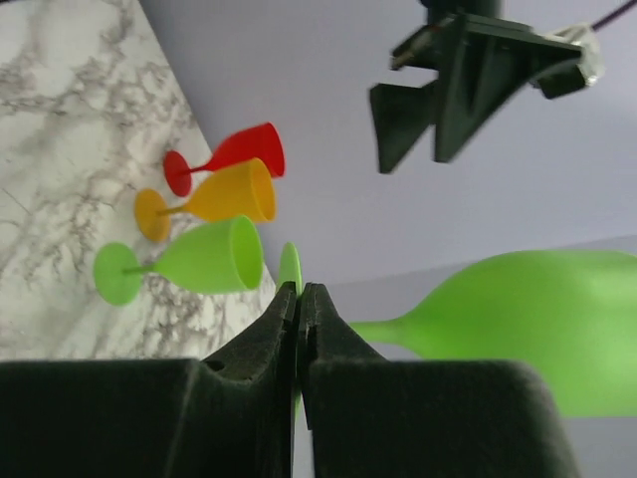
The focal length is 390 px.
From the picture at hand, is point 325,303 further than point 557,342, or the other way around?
point 557,342

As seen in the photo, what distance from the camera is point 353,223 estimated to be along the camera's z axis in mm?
884

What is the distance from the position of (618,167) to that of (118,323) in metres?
0.907

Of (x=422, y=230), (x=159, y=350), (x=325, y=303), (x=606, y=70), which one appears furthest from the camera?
(x=422, y=230)

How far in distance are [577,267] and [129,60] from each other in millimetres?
594

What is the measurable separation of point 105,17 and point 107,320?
1.279 feet

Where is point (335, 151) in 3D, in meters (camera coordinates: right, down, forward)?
(0.031, -0.175, 0.772)

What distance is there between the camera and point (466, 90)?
0.809 feet

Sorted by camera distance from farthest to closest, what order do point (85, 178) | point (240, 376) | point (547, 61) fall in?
point (85, 178), point (547, 61), point (240, 376)

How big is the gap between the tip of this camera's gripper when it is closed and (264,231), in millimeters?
770

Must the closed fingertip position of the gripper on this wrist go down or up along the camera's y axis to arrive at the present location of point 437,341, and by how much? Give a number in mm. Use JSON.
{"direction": "down", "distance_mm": 24}

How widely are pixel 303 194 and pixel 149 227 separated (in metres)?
0.380

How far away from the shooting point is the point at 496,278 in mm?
166

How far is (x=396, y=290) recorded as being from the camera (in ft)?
3.101

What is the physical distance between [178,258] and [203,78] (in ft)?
1.405

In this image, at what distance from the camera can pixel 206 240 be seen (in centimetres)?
39.3

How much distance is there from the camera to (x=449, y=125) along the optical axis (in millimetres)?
248

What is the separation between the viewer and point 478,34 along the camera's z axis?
0.758 feet

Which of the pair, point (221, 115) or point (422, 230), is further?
point (422, 230)

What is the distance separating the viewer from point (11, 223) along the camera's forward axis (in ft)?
1.116

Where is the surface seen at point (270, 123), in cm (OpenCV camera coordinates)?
(-7.4, -17.2, 57.7)

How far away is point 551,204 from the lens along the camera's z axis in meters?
0.824

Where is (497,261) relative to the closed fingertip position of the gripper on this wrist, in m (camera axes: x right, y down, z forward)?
(0.087, -0.009, 0.028)

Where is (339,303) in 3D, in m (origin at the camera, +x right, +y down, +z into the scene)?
(0.048, 0.154, 0.968)

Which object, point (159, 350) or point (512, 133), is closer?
point (159, 350)

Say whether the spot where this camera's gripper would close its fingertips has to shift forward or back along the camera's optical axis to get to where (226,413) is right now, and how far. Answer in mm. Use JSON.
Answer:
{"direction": "back", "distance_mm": 110}
